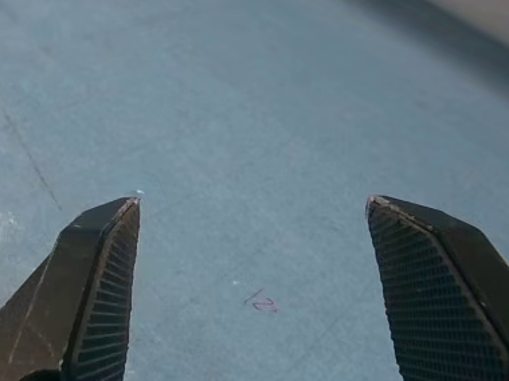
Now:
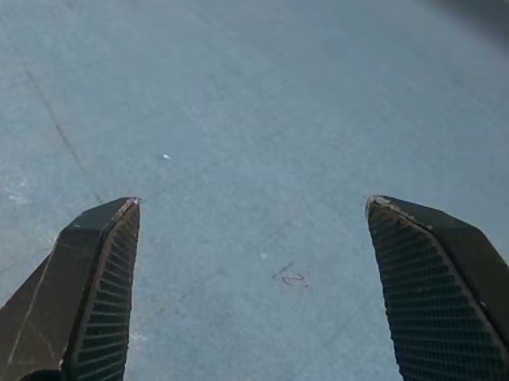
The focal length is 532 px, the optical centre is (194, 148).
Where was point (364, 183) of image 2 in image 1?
[331, 207]
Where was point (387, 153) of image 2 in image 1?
[354, 178]
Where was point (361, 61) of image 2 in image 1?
[328, 89]
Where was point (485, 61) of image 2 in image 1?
[448, 83]
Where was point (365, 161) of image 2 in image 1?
[333, 186]
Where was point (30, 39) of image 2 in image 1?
[8, 85]
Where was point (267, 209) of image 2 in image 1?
[238, 238]
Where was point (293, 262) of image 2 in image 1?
[263, 287]
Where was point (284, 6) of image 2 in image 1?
[253, 40]
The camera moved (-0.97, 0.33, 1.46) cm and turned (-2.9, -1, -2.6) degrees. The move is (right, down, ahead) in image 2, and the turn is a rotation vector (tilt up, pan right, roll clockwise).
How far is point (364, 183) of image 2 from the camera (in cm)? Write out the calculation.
Same point in image 1: (331, 207)
Lens distortion: small
Without the rotation = (331, 207) rotated by (2.9, 1, 2.6) degrees = (338, 186)
Disparity in x = 338 - 364 = -26 px
Pixels from centre = 338 - 194 = 144 px
Depth = (focal length * move right - pixels from centre * move ahead) / disparity = (532 * (-0.97) - 144 * 1.46) / (-26) = (-516.04 - 210.24) / (-26) = -726.28 / (-26) = 27.9 cm
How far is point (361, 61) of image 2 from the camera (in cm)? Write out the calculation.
Same point in image 1: (328, 89)
Lens distortion: small
Without the rotation = (328, 89) rotated by (2.9, 1, 2.6) degrees = (342, 68)
Disparity in x = 342 - 361 = -19 px
Pixels from centre = 342 - 194 = 148 px
Depth = (focal length * move right - pixels from centre * move ahead) / disparity = (532 * (-0.97) - 148 * 1.46) / (-19) = (-516.04 - 216.08) / (-19) = -732.12 / (-19) = 38.5 cm
